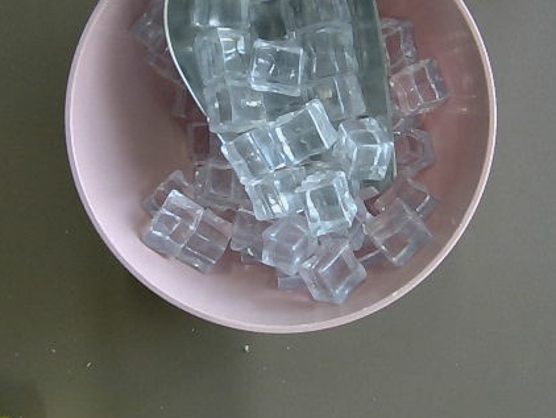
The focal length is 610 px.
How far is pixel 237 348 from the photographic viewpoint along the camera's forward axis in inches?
15.10

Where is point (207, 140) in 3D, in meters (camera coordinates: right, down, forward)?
(-0.040, -0.039, 0.349)

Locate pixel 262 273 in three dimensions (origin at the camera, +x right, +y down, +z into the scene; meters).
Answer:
(-0.008, 0.036, 0.340)

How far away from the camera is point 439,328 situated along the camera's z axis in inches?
14.81

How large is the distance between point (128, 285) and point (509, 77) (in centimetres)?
26.9

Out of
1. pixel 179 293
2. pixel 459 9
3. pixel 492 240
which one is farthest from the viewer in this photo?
pixel 492 240

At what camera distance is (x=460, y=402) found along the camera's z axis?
0.377m

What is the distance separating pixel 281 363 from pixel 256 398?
0.088ft

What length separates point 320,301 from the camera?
30.5cm

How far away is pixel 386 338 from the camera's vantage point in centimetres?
37.8

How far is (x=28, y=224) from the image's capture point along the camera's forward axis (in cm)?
38.8

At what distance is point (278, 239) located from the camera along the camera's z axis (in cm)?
30.0

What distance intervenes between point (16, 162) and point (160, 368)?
0.157 m

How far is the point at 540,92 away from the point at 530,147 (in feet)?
0.112

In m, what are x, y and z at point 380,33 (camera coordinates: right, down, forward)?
(0.046, -0.079, 0.270)

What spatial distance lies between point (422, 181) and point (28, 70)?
253 mm

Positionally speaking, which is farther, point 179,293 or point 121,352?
point 121,352

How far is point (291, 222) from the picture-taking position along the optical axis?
0.295 metres

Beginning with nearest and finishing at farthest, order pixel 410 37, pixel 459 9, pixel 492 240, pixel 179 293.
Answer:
pixel 459 9 → pixel 179 293 → pixel 410 37 → pixel 492 240

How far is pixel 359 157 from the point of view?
0.286 m

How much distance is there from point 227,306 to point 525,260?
191mm

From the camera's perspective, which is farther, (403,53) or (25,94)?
(25,94)

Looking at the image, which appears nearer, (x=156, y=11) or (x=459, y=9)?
(x=459, y=9)
